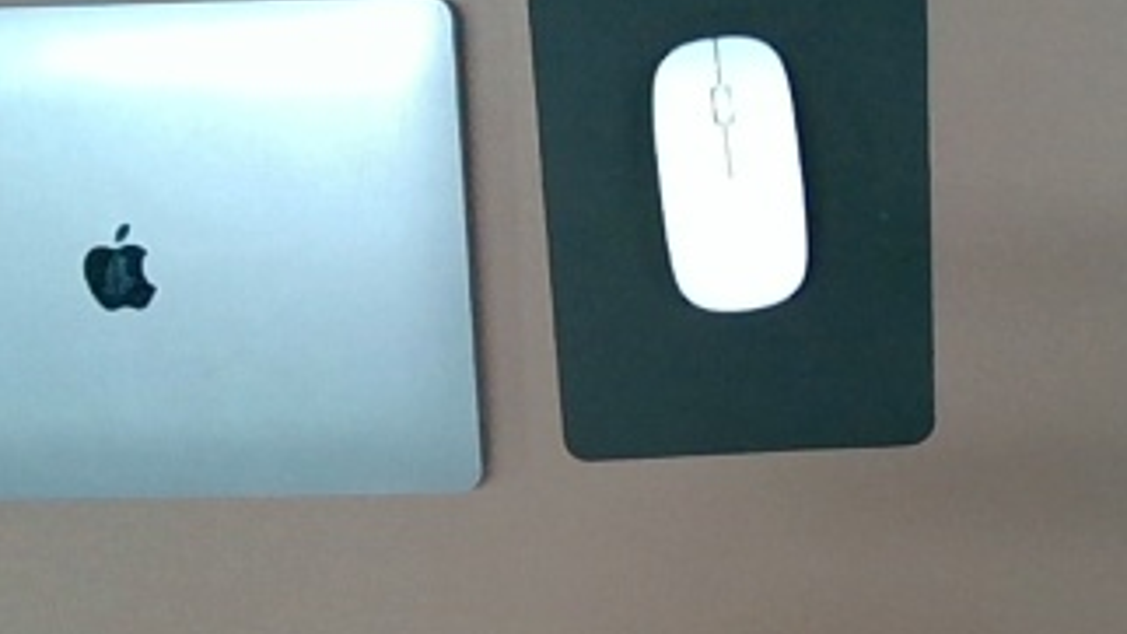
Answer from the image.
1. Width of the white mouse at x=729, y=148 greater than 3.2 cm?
yes
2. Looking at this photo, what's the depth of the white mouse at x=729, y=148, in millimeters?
Estimated at 546 mm.
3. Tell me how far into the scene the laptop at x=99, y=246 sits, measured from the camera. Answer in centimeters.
The depth is 57 cm.
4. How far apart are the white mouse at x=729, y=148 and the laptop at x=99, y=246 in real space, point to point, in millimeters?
It's about 271 mm.
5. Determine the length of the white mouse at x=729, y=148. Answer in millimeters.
Approximately 109 mm.
